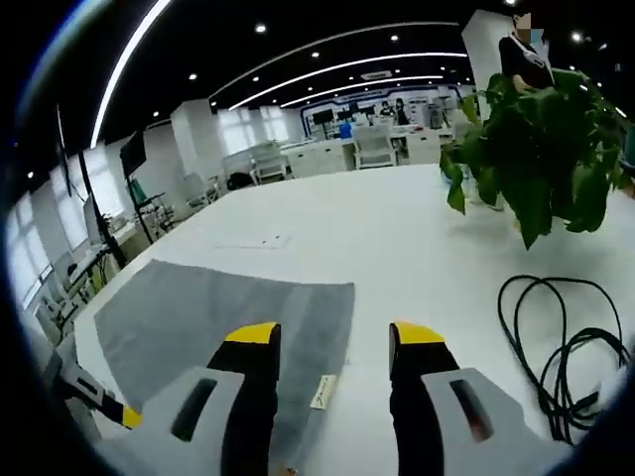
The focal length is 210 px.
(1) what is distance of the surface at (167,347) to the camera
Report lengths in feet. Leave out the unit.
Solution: 0.7
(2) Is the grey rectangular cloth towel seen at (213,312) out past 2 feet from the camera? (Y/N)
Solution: N.
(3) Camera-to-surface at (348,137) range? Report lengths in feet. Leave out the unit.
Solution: 10.3
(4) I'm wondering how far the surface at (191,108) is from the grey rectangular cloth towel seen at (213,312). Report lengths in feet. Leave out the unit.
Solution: 16.1
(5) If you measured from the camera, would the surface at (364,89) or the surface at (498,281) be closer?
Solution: surface at (498,281)
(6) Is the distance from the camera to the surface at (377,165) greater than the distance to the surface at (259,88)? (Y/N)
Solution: N.
